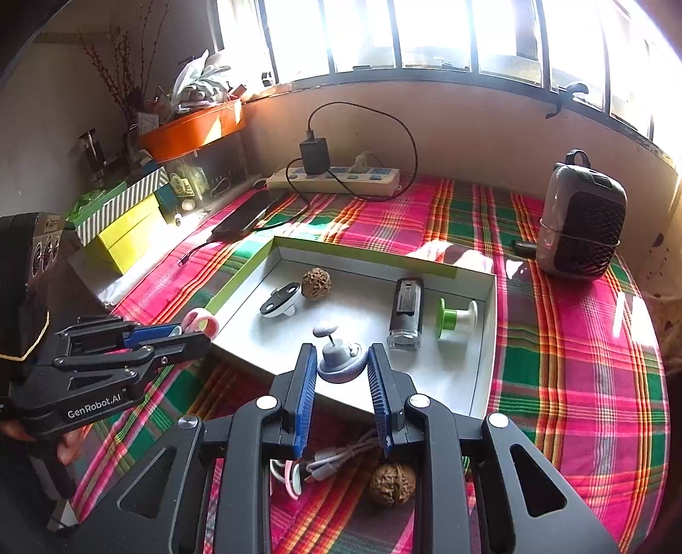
A person stands opposite the camera, facing it. Is 'reach left from the green-and-white spool' the right advice for getting the grey joystick-like knob?
Answer: no
Suppose you trimmed away the right half of the picture. Would most of the shallow white box near column 482, row 384 remain?
Answer: no
If the black round gadget and the green-and-white spool are sorted by x with reverse=False, which ends up last, the green-and-white spool or the black round gadget?
Answer: the green-and-white spool
If a cord tied at the lens exactly reached the grey joystick-like knob, would it be too short for the black round gadget?
Answer: yes
Pulled directly away from the camera, would the grey joystick-like knob lead the way ahead of the walnut?
Answer: no
